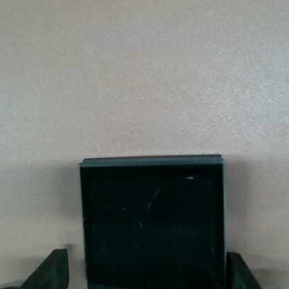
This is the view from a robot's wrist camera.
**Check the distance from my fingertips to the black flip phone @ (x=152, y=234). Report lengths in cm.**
about 4.0 cm

